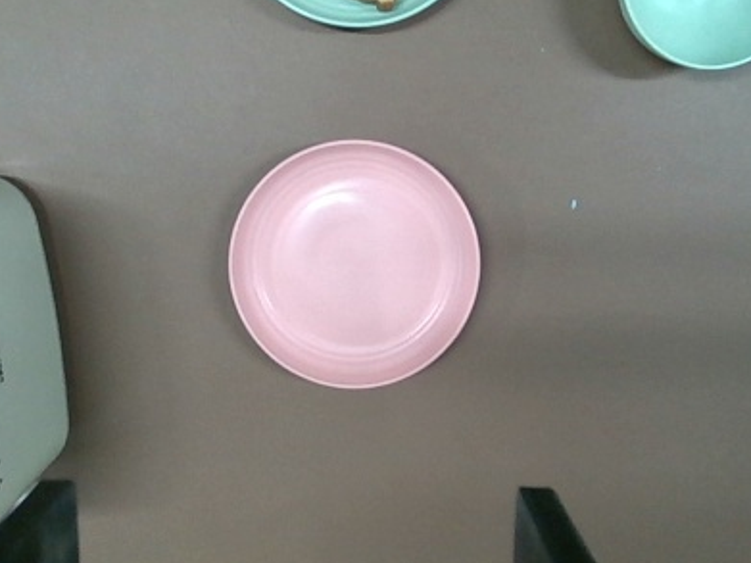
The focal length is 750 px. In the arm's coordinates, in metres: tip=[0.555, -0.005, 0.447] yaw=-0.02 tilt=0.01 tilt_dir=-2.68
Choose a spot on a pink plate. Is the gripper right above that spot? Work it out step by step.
Pink plate: at (352, 266)
Going straight down, the gripper lands at: (337, 271)
Offset right in the picture ~ 0.012 m
Offset up in the picture ~ 0.004 m
Picture right, in the arm's axes = (cos(yaw), sin(yaw)) = (cos(-0.02), sin(-0.02)) = (1.000, -0.020)
Picture up, in the arm's axes = (-sin(yaw), cos(yaw)) = (0.020, 1.000)
Move = offset right * picture right + offset up * picture up = 0.012 * (1.000, -0.020) + 0.004 * (0.020, 1.000) = (0.012, 0.004) m
Target = tip + move = (0.555, -0.005) + (0.012, 0.004) = (0.567, -0.001) m
Distance to move = sqrt(0.012**2 + 0.004**2) = 0.013 m
Lined up (within 0.02 m)? 0.013 < 0.02, so yes
